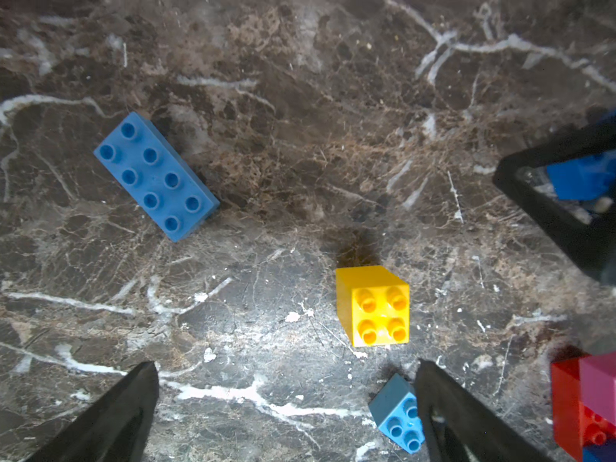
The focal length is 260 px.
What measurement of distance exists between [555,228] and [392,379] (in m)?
0.13

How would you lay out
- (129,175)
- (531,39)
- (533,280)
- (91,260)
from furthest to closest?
(533,280), (531,39), (91,260), (129,175)

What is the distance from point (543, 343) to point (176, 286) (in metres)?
0.27

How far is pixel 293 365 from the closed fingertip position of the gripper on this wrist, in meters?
0.10

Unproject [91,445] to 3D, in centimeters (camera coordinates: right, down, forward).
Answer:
(-5.3, 4.9, 5.8)

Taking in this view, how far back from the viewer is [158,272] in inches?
6.38

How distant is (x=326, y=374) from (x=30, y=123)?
243 millimetres

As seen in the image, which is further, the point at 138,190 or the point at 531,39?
the point at 531,39

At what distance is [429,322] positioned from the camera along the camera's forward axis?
0.19 metres

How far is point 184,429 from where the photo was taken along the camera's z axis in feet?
0.58

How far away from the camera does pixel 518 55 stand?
6.96 inches

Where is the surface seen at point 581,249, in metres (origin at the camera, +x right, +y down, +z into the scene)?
(0.110, 0.007, 0.115)

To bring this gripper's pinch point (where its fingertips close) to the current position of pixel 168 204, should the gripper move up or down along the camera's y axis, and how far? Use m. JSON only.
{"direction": "up", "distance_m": 0.065}

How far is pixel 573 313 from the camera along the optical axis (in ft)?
0.68

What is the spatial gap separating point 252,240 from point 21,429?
206 mm

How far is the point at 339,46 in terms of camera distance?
0.526 feet

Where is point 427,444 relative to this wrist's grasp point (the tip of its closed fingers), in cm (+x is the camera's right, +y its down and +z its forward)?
(4.9, 1.7, -0.4)

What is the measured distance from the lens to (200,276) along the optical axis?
0.546 feet

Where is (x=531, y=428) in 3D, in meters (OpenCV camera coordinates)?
(0.173, 0.144, 0.217)

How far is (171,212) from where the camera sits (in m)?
0.14

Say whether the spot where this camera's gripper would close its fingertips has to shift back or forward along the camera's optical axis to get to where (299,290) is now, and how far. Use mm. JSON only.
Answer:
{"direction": "forward", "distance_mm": 82}

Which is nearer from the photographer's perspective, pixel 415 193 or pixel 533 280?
pixel 415 193

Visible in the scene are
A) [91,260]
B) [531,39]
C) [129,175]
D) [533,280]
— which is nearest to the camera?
[129,175]

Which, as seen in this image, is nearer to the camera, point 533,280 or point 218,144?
point 218,144

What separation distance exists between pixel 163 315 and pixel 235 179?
0.10m

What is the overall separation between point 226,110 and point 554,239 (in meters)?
0.18

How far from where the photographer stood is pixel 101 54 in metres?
0.14
